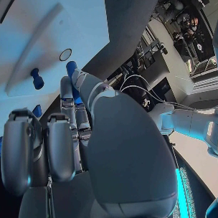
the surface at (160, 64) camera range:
131.0 cm
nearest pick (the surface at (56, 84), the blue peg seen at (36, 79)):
the blue peg seen at (36, 79)
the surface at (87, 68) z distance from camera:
24.1 cm
